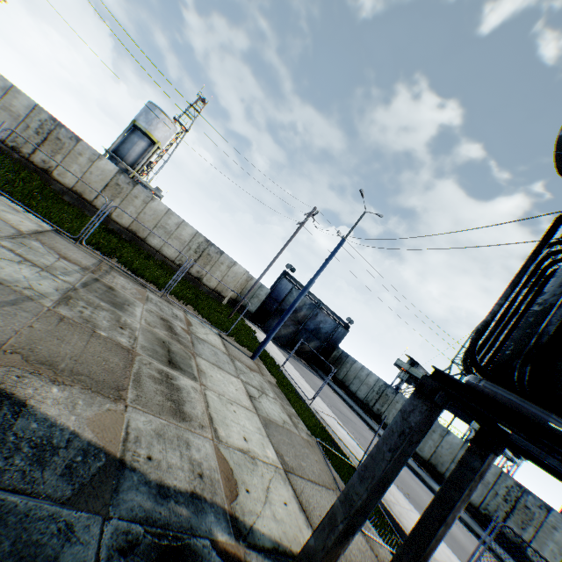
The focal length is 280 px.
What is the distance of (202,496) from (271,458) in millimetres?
2801

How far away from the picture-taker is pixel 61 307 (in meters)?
6.21

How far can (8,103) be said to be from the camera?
15.4 metres

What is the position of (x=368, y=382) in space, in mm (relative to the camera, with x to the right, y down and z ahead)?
(8706, 10106, 28000)

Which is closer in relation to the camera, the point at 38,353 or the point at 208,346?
the point at 38,353

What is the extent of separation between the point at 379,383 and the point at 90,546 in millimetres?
27804

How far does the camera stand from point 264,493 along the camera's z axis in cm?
536

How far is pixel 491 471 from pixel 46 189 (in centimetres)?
3120

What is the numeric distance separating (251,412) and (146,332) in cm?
387

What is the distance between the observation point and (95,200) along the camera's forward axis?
17.9 meters

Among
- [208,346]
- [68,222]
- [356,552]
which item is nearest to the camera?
[356,552]

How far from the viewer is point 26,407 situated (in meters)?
3.57

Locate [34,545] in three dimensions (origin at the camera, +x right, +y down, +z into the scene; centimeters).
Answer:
(-217, 233, 248)

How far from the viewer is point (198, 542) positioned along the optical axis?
3555mm

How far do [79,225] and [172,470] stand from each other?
13.8 meters

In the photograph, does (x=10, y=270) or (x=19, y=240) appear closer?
(x=10, y=270)

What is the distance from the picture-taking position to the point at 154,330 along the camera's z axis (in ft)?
28.7

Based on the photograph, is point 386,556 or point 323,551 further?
point 386,556

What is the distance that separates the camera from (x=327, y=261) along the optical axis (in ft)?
47.7

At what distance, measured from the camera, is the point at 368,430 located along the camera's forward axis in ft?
66.4

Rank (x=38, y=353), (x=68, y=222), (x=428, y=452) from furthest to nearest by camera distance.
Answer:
(x=428, y=452)
(x=68, y=222)
(x=38, y=353)

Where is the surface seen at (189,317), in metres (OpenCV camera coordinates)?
(-4.24, 1.68, 12.97)

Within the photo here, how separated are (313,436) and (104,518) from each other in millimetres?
9050
